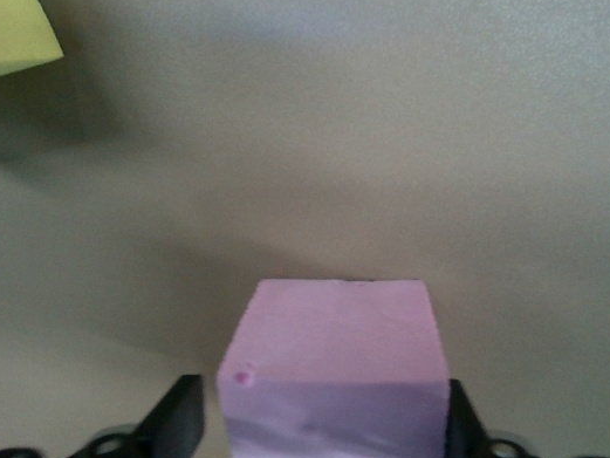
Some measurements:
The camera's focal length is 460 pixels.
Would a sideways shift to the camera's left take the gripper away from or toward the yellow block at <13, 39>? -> Toward.
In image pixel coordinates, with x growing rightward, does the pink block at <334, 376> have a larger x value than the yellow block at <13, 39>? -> Yes.
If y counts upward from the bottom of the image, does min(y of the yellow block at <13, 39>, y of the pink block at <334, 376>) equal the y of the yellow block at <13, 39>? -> No.
